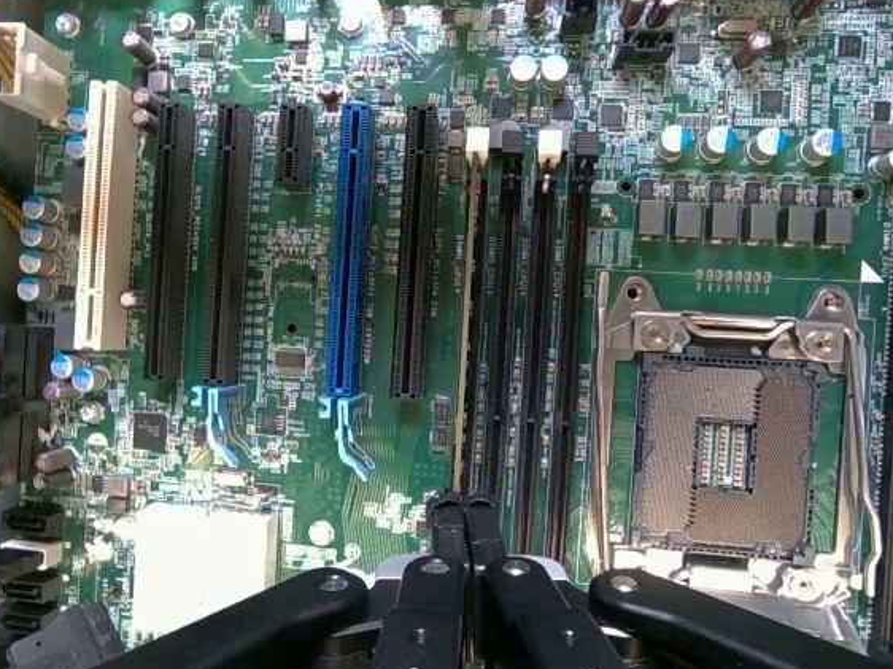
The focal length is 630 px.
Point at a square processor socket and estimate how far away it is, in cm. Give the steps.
Pixel: (725, 423)
Endpoints: (718, 550), (731, 360)
Size in the image = sqrt((731 - 718)^2 + (550 - 360)^2) = 190 px
Real size ≈ 5.6 cm
Depth = focal length * real size / size in the image = 630 * 5.6 / 190 = 18.6 cm
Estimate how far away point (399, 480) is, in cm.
19.8
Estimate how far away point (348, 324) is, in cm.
19.4
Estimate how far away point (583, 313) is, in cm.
19.0
